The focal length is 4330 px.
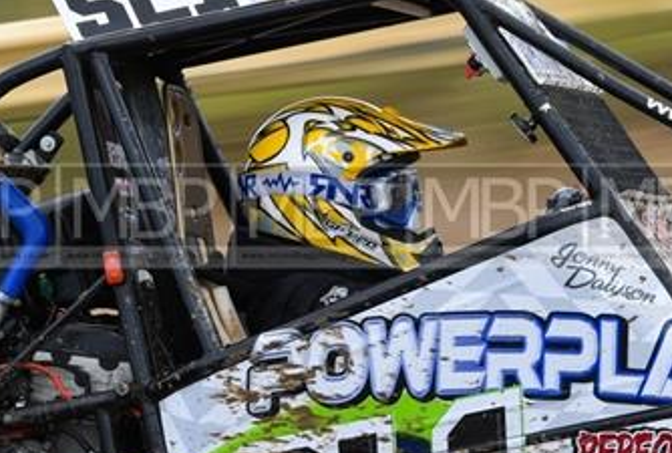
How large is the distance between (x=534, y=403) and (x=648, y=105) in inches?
31.7

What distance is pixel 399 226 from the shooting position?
1038cm

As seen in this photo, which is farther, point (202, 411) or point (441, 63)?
point (441, 63)

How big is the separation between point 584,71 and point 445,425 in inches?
34.9

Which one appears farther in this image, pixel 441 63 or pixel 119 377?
pixel 441 63

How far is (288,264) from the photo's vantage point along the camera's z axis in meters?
10.2

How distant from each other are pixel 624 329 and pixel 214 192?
2.51 metres

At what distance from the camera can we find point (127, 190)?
998cm

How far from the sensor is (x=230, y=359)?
9485mm

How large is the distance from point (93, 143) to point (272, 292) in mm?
577

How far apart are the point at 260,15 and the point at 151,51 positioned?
52 centimetres

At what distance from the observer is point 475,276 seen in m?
9.35

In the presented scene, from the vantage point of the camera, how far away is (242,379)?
946cm

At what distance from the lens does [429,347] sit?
9.34 meters

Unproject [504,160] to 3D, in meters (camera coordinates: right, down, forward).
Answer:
(0.84, -0.33, 21.70)

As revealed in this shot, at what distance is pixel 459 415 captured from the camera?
30.5 ft

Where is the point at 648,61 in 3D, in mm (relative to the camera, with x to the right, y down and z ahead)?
(1574, -831, 21767)

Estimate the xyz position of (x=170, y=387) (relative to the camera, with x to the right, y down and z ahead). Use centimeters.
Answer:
(-36, 35, 955)

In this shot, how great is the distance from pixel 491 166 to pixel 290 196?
11292mm

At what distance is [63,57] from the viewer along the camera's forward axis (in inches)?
391

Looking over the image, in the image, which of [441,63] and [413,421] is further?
[441,63]
